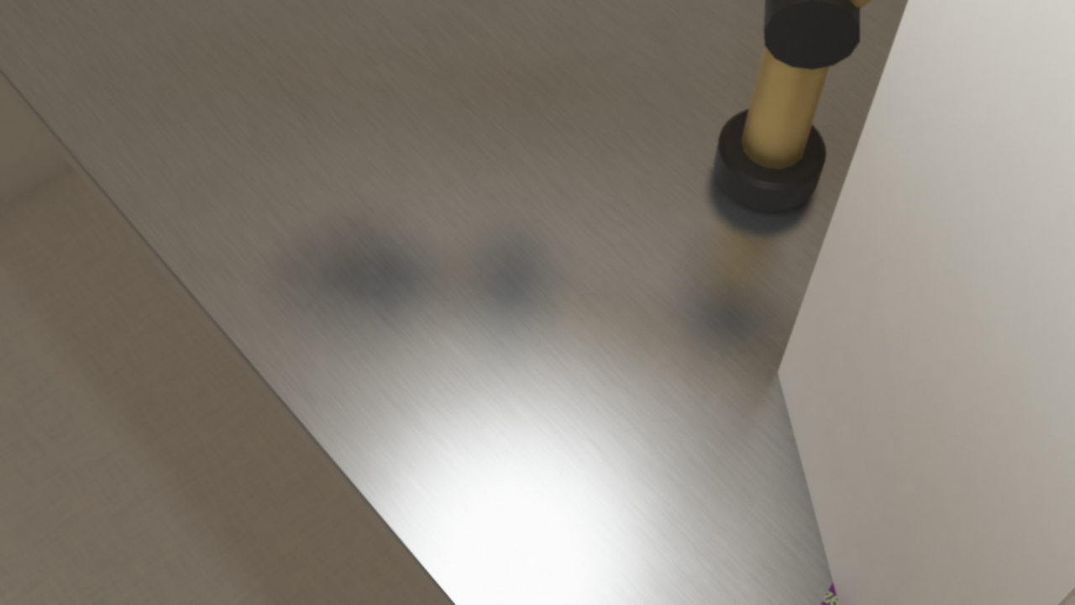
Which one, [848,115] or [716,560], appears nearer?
[716,560]

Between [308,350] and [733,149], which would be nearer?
[308,350]

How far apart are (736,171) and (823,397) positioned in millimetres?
238

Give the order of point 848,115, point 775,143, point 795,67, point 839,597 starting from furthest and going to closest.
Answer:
point 848,115 > point 775,143 > point 795,67 > point 839,597

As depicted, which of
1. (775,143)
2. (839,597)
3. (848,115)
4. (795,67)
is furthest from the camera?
(848,115)

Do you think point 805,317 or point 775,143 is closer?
point 805,317

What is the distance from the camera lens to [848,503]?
88.2 centimetres

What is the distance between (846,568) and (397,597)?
1082 millimetres

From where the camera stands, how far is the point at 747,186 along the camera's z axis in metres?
1.081

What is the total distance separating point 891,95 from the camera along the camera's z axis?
0.740m

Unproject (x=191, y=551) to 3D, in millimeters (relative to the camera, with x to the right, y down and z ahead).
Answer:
(-480, 345, 1909)

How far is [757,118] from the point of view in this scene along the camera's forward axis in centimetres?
104.9

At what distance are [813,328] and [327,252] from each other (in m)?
0.381

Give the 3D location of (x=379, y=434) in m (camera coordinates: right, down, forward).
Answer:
(-0.113, 0.094, 0.982)

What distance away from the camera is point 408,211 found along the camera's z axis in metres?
1.091

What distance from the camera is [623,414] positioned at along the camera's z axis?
99.7 centimetres

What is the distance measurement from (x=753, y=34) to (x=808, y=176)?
189mm

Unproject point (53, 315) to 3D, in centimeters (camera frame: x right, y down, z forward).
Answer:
(-74.3, 2.0, 211.2)

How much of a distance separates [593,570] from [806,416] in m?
0.183

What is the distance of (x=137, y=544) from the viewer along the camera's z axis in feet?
6.277

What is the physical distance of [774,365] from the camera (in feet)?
3.358

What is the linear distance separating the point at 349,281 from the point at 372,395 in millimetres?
102

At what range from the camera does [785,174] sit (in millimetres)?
1079
